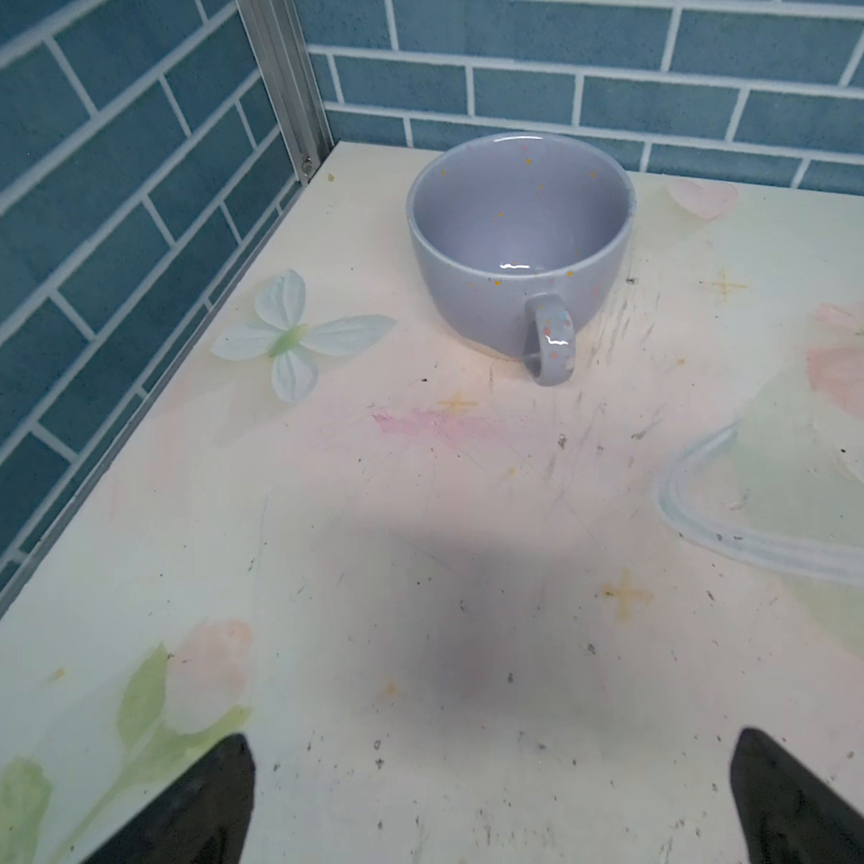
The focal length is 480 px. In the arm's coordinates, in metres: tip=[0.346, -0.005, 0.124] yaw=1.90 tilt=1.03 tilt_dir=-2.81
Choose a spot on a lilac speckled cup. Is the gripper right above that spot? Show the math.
Lilac speckled cup: pixel (523, 205)
Going straight down, the gripper lands at: (485, 778)
Gap right in the picture ~ 0.026 m
Gap up in the picture ~ 0.288 m
Picture right, in the arm's axes = (cos(yaw), sin(yaw)) = (cos(1.90), sin(1.90)) = (-0.323, 0.946)
Picture up, in the arm's axes = (-sin(yaw), cos(yaw)) = (-0.946, -0.323)
Move = gap right * picture right + gap up * picture up = 0.026 * (-0.323, 0.946) + 0.288 * (-0.946, -0.323) = (-0.281, -0.068) m
Goal = tip + move = (0.346, -0.005) + (-0.281, -0.068) = (0.065, -0.073) m
Distance to move = sqrt((-0.281)**2 + (-0.068)**2) = 0.289 m
Lined up (within 0.02 m)? 0.289 >= 0.02, so no
